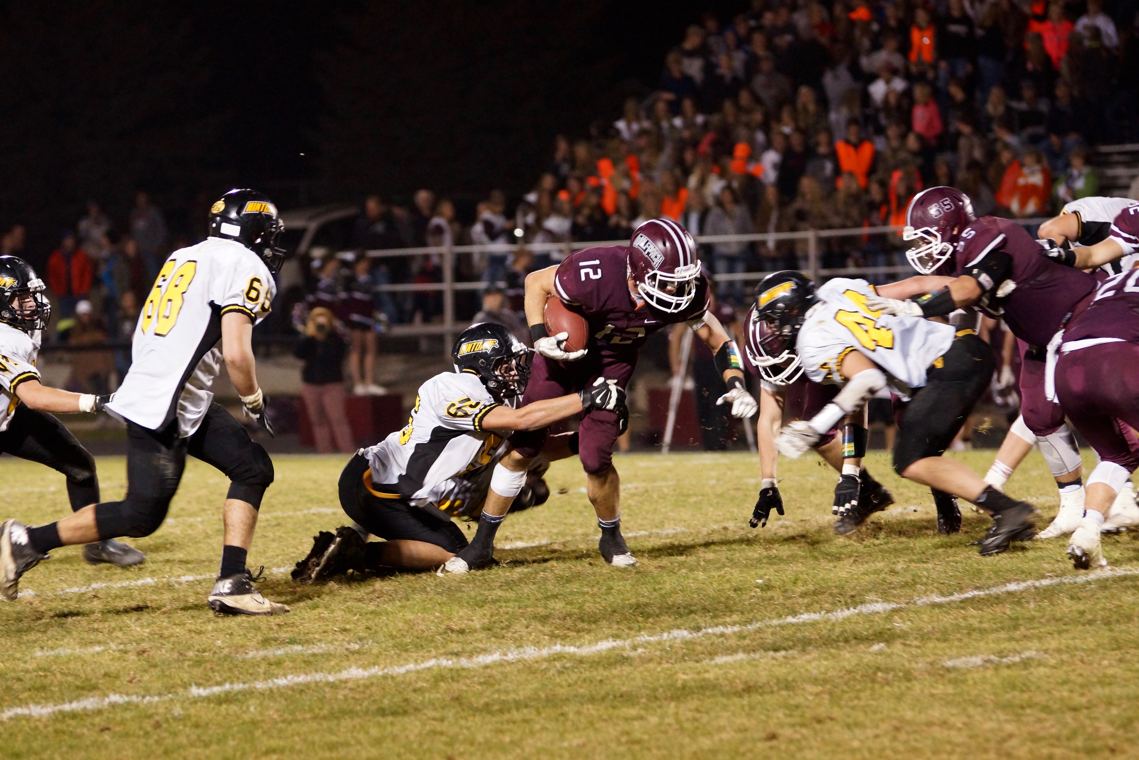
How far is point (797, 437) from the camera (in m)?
30.155
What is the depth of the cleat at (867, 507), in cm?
3020.0
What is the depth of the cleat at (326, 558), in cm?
2890.0
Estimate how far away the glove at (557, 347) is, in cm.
2820.0
